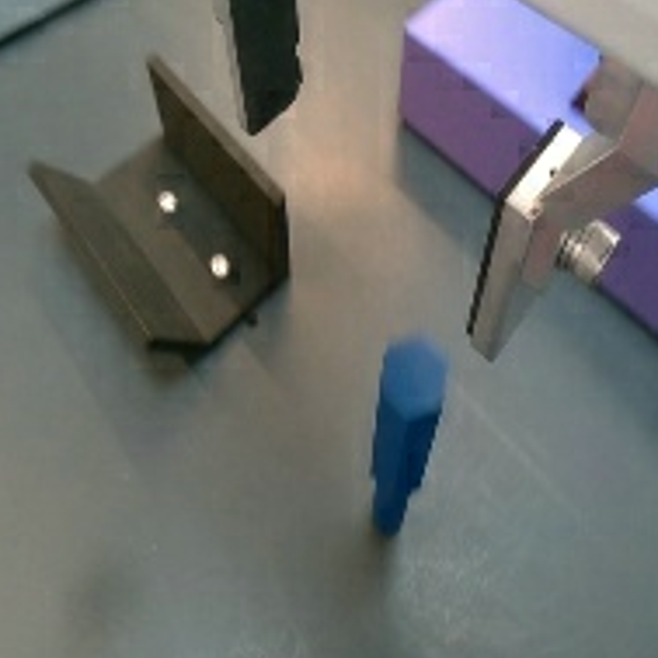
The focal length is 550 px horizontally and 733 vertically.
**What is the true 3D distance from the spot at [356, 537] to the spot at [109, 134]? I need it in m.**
0.258 m or so.

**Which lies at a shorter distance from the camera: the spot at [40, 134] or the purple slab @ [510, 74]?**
The purple slab @ [510, 74] is in front.

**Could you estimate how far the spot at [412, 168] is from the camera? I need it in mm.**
Approximately 347 mm.

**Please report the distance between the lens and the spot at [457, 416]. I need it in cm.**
Somewhere near 27.3 cm.

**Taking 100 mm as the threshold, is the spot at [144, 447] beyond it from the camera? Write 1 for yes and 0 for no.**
1

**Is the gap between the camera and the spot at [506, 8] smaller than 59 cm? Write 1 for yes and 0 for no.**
1

